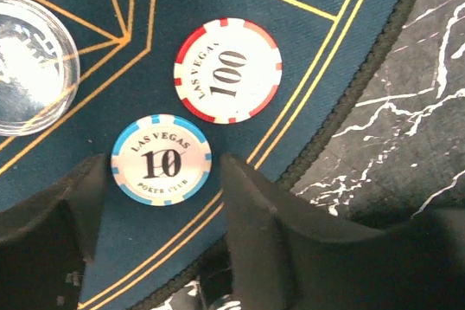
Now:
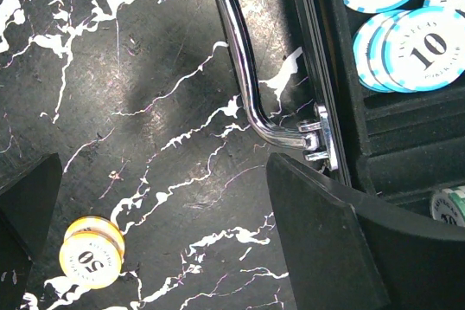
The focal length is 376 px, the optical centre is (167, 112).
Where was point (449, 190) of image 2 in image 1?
out of view
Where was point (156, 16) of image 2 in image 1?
out of view
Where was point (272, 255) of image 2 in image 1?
out of view
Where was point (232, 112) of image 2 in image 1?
out of view
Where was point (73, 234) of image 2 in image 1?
out of view
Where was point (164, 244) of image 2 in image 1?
out of view
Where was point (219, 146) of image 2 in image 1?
out of view
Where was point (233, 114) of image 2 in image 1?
out of view
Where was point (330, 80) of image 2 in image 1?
out of view
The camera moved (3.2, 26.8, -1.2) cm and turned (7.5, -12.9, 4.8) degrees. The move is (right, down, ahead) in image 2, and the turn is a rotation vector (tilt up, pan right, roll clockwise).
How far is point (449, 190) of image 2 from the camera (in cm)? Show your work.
Match in image 1: out of view, so can't triangulate
Depth by eye ≈ 18.4 cm
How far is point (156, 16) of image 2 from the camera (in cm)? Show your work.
Match in image 1: out of view, so can't triangulate
Depth by eye ≈ 20.7 cm
